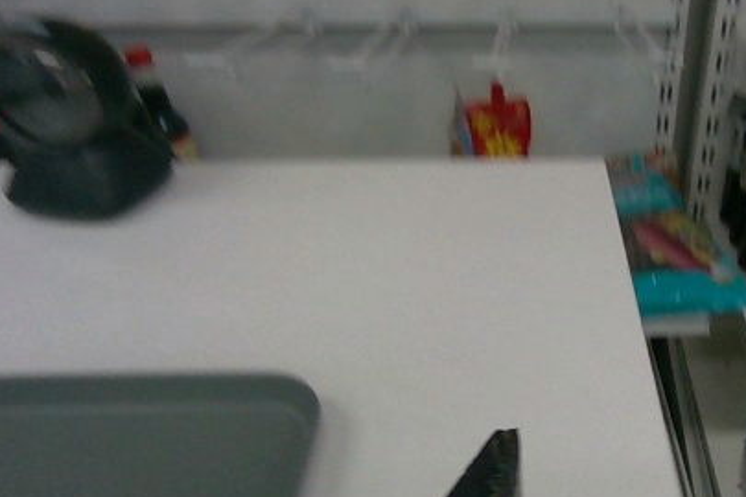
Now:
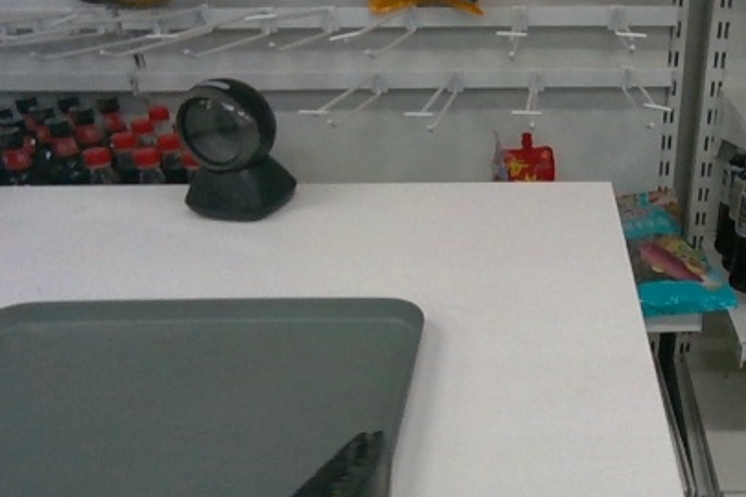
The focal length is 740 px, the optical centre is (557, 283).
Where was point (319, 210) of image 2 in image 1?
[199, 206]
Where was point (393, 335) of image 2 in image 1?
[274, 433]
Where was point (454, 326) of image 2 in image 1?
[372, 413]
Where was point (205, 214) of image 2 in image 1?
[33, 211]
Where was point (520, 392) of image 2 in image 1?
out of view
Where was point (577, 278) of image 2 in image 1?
[558, 321]
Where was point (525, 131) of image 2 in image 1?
[495, 82]
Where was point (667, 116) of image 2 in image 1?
[668, 62]
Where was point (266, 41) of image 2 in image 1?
out of view
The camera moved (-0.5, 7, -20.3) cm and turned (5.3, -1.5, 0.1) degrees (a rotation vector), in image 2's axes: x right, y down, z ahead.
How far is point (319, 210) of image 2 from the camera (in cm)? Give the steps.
Match in image 1: (199, 206)
Lens distortion: small
Without the rotation = (199, 206) rotated by (-5.3, 1.5, -0.1) degrees = (224, 276)
Shift in x = 224 − 319 = -95 px
Pixels from centre = 224 − 557 = -333 px
Depth = (focal length × move right − pixels from centre × move ahead) ÷ shift = (740 × (-0.5) − (-333) × (-20.3)) ÷ (-95) = (-370 − 6759.9) ÷ (-95) = -7129.9 ÷ (-95) = 75.1 cm
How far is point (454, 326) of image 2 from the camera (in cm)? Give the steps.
Match in image 1: (372, 413)
Lens distortion: small
Without the rotation = (372, 413) rotated by (-5.3, 1.5, -0.1) degrees = (389, 484)
Shift in y = 484 − 326 = 158 px
Pixels from centre = 484 − 283 = 201 px
Depth = (focal length × move down − pixels from centre × move ahead) ÷ shift = (740 × 7 − 201 × (-20.3)) ÷ 158 = (5180 − (-4080.3)) ÷ 158 = 9260.3 ÷ 158 = 58.6 cm
